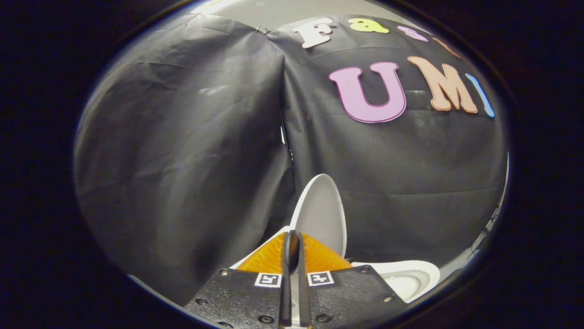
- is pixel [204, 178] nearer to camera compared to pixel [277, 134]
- yes
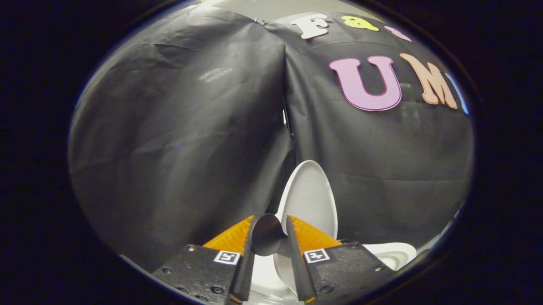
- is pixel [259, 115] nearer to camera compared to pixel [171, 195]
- no
